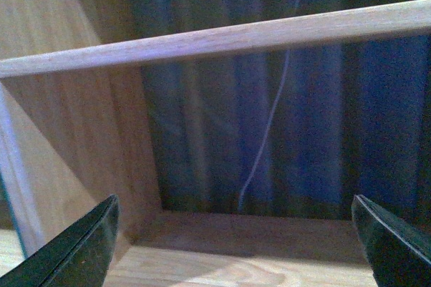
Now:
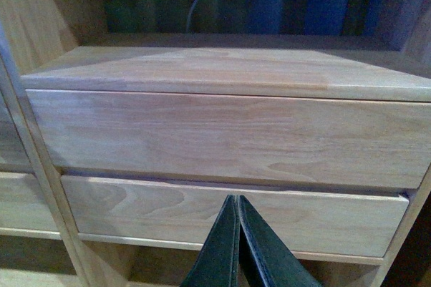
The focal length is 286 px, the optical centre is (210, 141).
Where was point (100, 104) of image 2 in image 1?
out of view
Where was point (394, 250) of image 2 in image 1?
out of view
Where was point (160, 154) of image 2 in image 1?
out of view
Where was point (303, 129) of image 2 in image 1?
out of view
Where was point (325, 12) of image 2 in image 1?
[392, 192]
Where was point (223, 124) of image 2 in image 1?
out of view
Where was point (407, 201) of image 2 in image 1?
out of view
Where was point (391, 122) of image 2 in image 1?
out of view
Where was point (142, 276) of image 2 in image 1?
out of view
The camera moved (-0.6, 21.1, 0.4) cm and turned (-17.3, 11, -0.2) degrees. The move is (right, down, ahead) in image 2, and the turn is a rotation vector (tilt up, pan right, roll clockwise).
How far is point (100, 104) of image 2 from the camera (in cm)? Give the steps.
In image 1: out of view, so can't triangulate
Depth ~ 38.5 cm
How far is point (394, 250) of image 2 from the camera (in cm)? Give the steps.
In image 1: out of view, so can't triangulate
Depth ~ 48.4 cm
